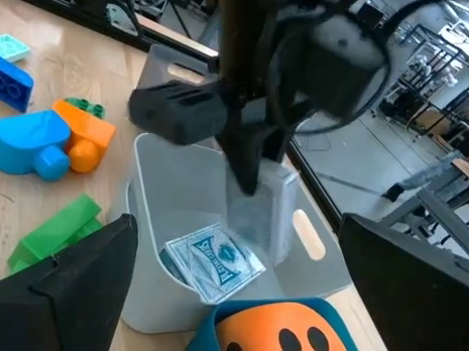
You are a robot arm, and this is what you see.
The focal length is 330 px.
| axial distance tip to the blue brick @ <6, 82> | 22.5 centimeters |
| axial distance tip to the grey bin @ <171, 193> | 19.9 centimeters |
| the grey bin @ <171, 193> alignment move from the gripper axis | 4.5 centimeters to the left / 7.7 centimeters down |
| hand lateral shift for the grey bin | 4.5 centimeters to the left |
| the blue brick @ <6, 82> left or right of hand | left |
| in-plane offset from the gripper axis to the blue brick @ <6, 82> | 20.3 centimeters to the left / 2.7 centimeters up |
